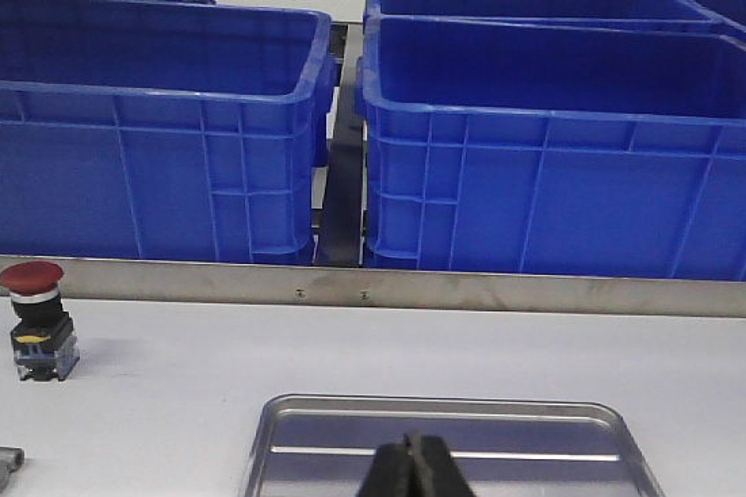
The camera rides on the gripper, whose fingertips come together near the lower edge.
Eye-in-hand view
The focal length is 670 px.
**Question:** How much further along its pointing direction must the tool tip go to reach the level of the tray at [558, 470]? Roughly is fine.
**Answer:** About 10 in along the axis.

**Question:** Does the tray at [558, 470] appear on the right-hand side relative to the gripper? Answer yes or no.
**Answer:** Yes

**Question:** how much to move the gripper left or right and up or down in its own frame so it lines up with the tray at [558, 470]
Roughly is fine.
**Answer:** Go 4 in right and 6 in down.

